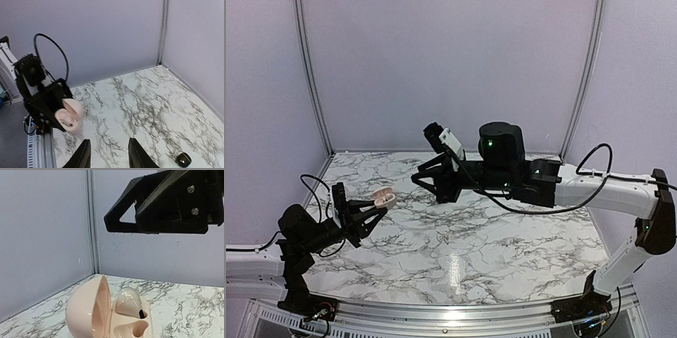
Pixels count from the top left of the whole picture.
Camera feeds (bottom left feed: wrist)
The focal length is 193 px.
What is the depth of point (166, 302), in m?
0.649
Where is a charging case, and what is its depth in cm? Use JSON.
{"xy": [120, 333], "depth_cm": 8.2}
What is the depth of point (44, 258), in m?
0.746
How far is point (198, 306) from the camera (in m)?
0.596
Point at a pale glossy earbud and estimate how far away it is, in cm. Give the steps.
Position in the image: (131, 303)
Endpoints: (116, 299), (141, 304)
Size in pixels = √((141 − 116)² + (304 − 299)²) = 25 px
True size ≈ 1.3 cm
Distance = focal length × true size ÷ size in pixels = 193 × 1.3 ÷ 25 = 10.0 cm
